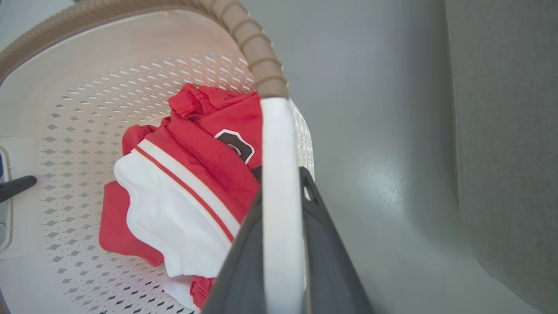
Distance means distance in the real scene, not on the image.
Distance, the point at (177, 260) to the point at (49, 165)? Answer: 15.8 cm
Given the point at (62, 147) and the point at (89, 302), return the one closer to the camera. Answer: the point at (89, 302)
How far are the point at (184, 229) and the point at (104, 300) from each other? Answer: 11.7 cm
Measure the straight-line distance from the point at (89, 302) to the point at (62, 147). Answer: 14.6 cm
